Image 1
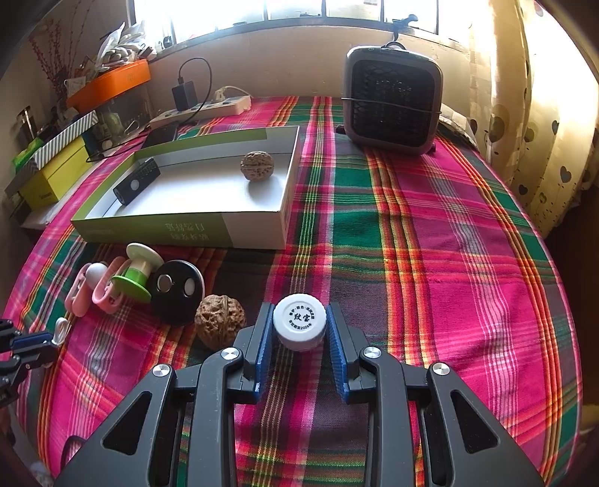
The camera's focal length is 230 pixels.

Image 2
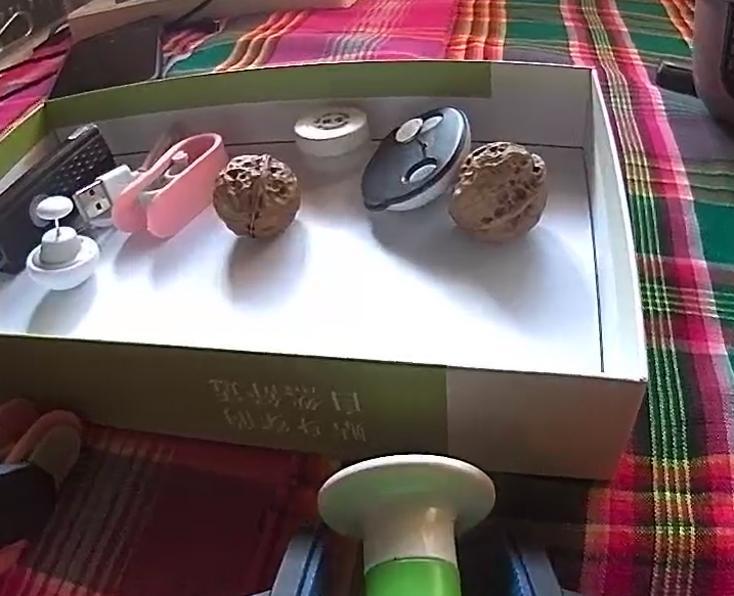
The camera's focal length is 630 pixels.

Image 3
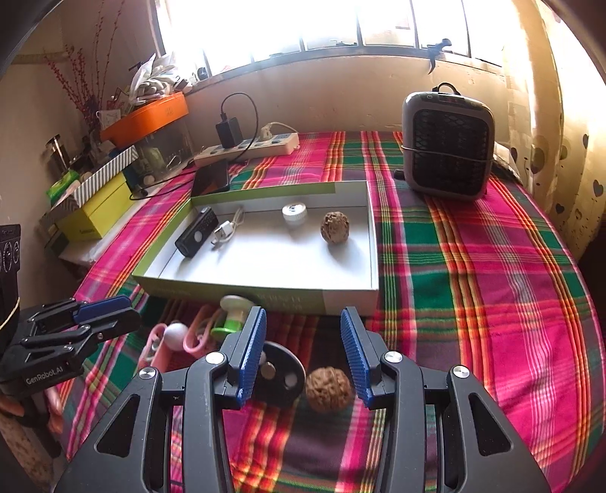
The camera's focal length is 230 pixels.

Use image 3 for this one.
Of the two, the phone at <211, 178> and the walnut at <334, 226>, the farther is the phone.
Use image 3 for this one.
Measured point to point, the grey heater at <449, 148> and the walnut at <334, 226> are 16.7cm apart.
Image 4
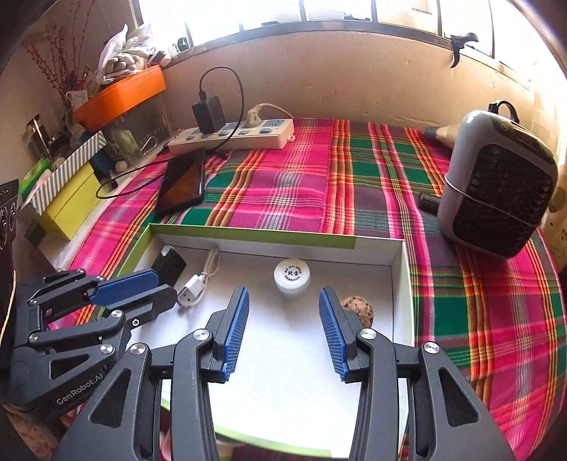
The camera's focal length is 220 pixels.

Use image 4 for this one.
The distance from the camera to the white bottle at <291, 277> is 15.8cm.
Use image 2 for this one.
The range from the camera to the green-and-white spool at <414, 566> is 10.0cm.
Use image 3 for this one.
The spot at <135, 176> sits 53.7cm from the camera.
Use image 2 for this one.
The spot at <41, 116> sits 26.0cm from the camera.
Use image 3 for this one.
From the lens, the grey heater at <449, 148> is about 20.6cm away.
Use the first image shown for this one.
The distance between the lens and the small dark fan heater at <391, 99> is 19.9cm.
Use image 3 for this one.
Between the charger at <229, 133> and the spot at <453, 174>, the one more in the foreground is the spot at <453, 174>.
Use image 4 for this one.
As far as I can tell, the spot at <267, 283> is 17.8cm from the camera.
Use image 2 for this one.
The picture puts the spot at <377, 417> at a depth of 12.9cm.
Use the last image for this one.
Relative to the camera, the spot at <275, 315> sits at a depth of 16.0cm.
